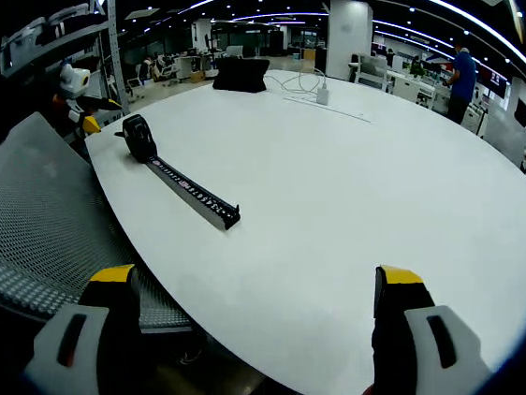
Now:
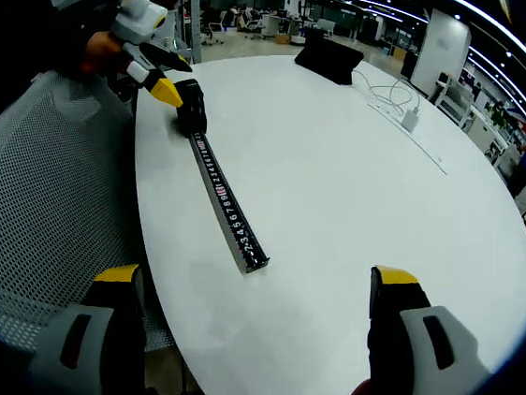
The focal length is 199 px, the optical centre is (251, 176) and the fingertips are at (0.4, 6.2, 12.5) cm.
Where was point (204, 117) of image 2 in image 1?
[153, 143]
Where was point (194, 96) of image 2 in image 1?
[141, 126]
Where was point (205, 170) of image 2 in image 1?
[167, 178]
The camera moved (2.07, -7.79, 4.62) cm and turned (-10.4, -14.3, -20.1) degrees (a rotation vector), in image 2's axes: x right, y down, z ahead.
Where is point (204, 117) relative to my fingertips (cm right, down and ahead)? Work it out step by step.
Same point in image 1: (153, 143)
Lens distortion: too large to triangulate
Estimated depth: about 31.4 cm
Right of the camera: about -7.7 cm
Down from the camera: about -9.8 cm
Offset = (right, down, depth) - fingertips = (-7.7, -9.8, 31.4) - (0.4, 6.2, 12.5) = (-8.1, -16.0, 18.9) cm
Would closing now pinch that exact spot? no
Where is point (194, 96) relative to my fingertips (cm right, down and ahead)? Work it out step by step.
Same point in image 1: (141, 126)
Lens distortion: too large to triangulate
Estimated depth: about 29.0 cm
Right of the camera: about -9.0 cm
Down from the camera: about -12.7 cm
Offset = (right, down, depth) - fingertips = (-9.0, -12.7, 29.0) - (0.4, 6.2, 12.5) = (-9.4, -18.9, 16.5) cm
Would closing now pinch that exact spot? no
